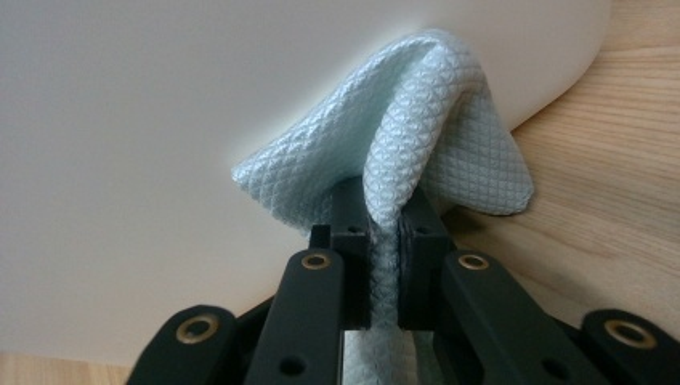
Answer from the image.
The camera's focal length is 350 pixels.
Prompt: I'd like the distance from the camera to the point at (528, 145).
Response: 13.2 cm

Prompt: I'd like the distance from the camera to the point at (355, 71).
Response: 8.3 cm

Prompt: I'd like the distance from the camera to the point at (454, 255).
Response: 7.3 cm

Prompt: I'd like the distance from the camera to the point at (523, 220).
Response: 11.2 cm

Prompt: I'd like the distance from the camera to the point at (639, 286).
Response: 9.4 cm

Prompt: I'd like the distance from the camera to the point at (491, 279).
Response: 6.5 cm

